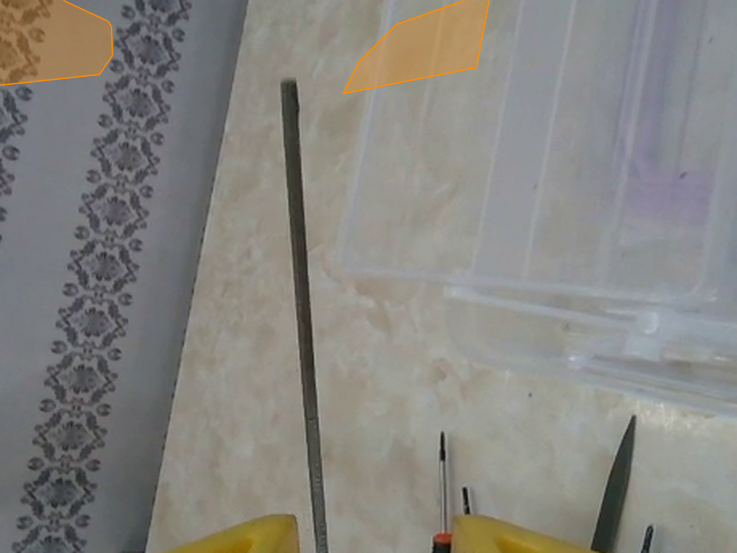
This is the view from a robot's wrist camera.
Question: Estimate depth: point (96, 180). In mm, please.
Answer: 656 mm.

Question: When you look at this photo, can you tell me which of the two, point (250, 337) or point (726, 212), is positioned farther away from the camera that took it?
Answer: Point (250, 337).

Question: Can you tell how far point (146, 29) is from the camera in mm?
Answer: 687 mm.

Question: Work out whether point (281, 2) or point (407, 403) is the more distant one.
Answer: Point (281, 2).

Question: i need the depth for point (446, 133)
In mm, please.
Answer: 377 mm.

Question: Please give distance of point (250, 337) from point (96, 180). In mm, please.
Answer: 273 mm.

